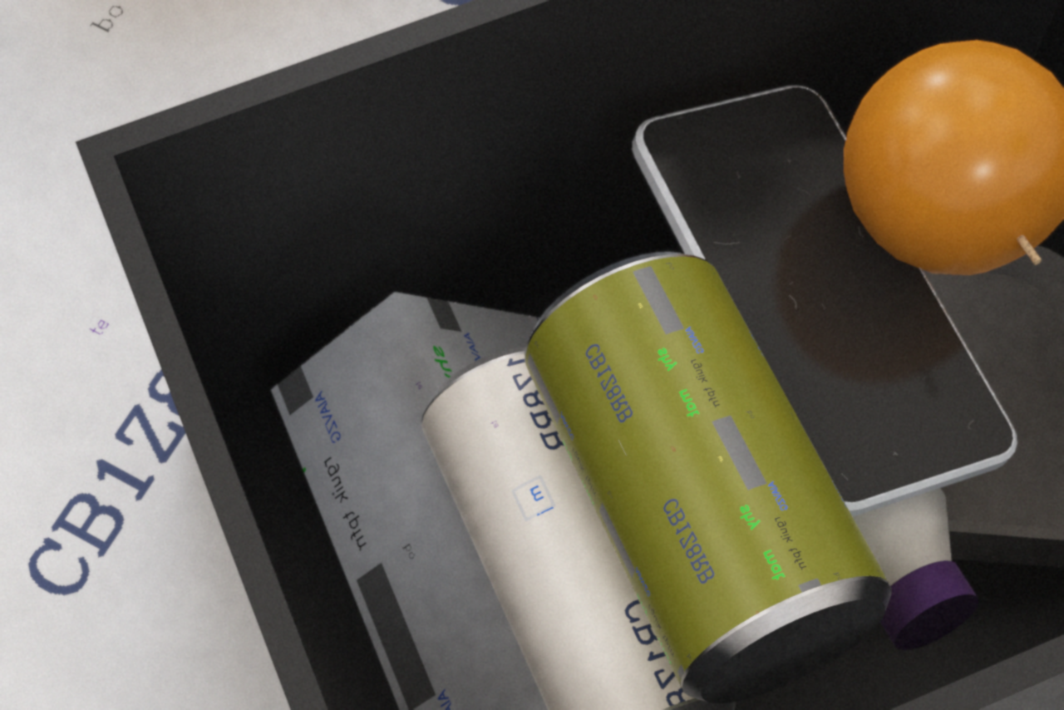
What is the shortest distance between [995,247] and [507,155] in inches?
6.98

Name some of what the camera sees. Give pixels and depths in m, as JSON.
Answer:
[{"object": "can", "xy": [703, 478], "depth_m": 0.543}]

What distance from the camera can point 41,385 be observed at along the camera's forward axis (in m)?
0.795

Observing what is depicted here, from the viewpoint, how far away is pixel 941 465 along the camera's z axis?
0.609 m

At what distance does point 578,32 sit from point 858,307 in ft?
0.418

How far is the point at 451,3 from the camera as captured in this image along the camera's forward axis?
0.869 meters

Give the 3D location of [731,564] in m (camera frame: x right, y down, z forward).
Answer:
(0.055, 0.057, 0.532)

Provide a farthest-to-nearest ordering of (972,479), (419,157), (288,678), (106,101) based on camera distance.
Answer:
(106,101)
(972,479)
(419,157)
(288,678)

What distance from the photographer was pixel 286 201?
0.653 meters

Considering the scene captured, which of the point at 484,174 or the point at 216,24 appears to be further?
the point at 216,24

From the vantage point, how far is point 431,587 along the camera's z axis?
662 millimetres

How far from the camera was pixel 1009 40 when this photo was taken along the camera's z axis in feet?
2.541

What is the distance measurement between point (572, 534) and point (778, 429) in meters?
0.076

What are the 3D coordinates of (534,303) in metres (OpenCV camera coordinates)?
(0.001, -0.022, 0.807)

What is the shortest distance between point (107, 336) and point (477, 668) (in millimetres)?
248

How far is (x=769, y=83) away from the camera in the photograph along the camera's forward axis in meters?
0.722

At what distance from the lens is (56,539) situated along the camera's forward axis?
76.9cm

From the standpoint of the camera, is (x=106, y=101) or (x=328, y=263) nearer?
(x=328, y=263)
